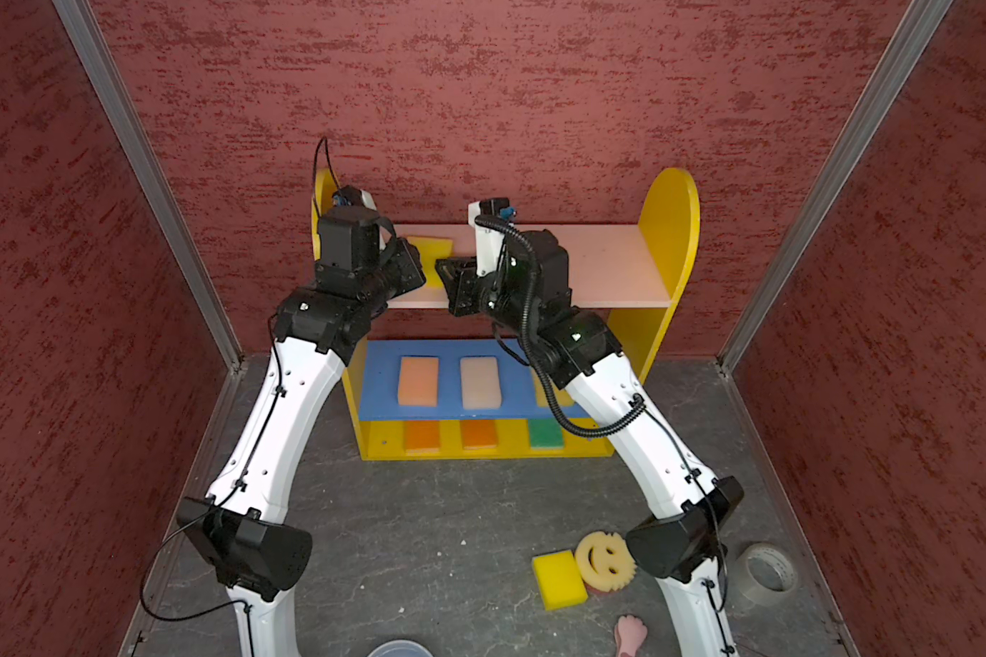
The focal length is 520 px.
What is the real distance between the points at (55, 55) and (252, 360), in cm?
64.8
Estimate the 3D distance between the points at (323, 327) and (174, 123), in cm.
62.2
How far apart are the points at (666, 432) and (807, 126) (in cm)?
69.6
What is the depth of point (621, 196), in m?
0.96
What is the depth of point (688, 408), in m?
1.15
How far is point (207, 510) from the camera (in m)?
0.48
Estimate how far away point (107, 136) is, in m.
0.84
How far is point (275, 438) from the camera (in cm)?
49.6
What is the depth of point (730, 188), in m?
0.95
